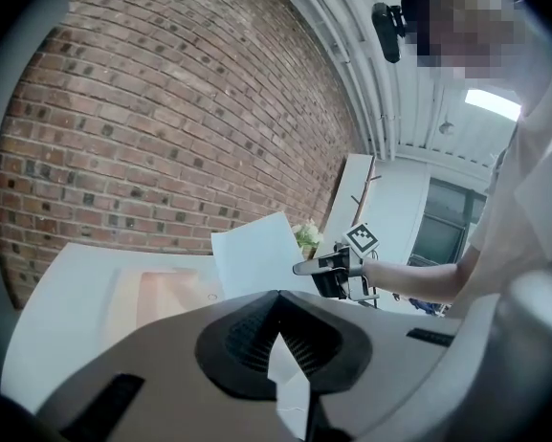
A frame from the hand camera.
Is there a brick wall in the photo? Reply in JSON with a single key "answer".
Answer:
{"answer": "yes"}
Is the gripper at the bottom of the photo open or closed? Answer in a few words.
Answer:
It's hard to tell.
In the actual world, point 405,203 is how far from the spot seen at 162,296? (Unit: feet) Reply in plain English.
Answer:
I get 9.7 ft.
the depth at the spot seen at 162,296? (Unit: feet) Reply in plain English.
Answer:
About 1.0 ft from the camera.
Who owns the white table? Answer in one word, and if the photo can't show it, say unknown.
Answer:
Unknown
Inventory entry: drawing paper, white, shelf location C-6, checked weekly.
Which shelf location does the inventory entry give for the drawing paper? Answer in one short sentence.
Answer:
The drawing paper is at shelf location C-6.
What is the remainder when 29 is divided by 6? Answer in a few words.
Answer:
The remainder is 5.
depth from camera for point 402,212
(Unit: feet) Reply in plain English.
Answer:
Looks like 6.2 ft.
